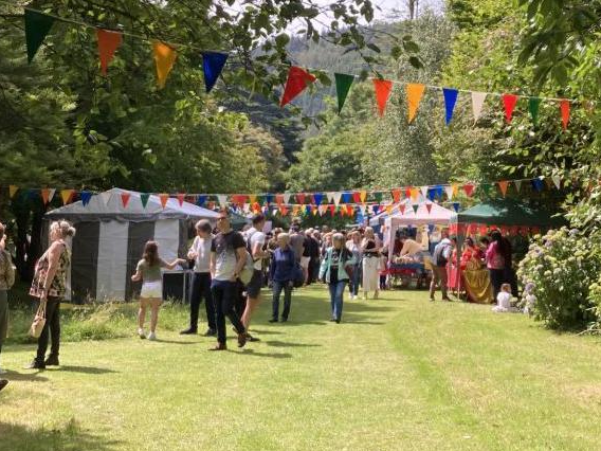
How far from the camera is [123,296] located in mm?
19881

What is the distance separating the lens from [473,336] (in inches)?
504

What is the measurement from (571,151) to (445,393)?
3053 millimetres

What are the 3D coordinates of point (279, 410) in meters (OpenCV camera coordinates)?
(-0.18, 1.57, 7.38)

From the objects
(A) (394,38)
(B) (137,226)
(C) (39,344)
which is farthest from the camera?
(B) (137,226)

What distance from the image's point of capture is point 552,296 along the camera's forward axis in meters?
13.9

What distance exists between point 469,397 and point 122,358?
4377 mm

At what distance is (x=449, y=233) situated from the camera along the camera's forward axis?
23913 mm

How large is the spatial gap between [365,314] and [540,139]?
713 cm

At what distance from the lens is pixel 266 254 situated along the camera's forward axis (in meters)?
13.6

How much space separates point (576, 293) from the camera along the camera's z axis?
45.3 feet

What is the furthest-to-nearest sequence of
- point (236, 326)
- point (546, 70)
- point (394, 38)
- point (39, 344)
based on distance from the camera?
point (236, 326) → point (39, 344) → point (394, 38) → point (546, 70)

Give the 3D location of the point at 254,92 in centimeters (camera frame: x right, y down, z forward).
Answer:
(-37, -107, 697)

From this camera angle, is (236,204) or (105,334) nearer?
(105,334)

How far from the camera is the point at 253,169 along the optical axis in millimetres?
49616

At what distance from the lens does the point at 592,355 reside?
437 inches

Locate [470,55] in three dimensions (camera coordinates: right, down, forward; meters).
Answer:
(5.07, -5.07, 25.68)

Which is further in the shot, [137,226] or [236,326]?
[137,226]

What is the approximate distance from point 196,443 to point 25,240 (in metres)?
25.2

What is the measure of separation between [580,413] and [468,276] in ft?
42.0

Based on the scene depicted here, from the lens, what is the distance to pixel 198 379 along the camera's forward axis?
29.1ft

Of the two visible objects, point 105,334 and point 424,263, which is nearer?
point 105,334

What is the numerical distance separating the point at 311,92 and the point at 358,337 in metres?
6.28
